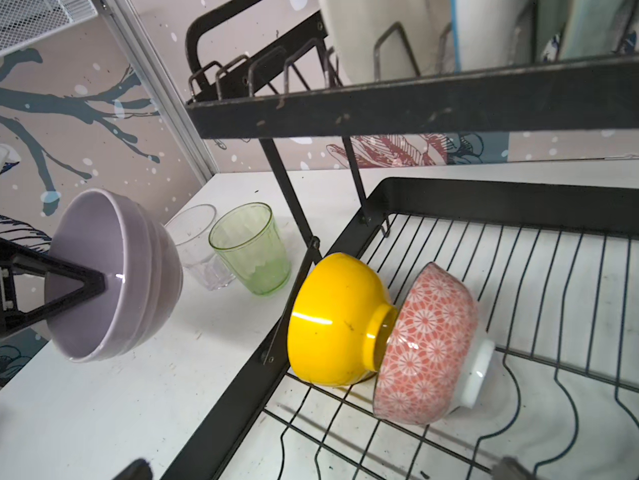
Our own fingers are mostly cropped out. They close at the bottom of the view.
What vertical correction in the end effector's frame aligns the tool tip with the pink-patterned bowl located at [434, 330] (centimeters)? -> Down: 3.3 centimeters
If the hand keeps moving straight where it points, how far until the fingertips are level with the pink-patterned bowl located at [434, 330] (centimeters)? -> 11.2 centimeters
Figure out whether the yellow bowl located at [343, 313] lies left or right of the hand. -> Right
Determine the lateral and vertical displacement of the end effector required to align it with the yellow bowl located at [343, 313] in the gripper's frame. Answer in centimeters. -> Right: 1.7 centimeters, then down: 4.7 centimeters
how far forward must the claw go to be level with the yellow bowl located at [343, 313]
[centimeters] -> 15.4 centimeters
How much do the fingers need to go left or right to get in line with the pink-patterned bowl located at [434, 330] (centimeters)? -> Right: 7.1 centimeters
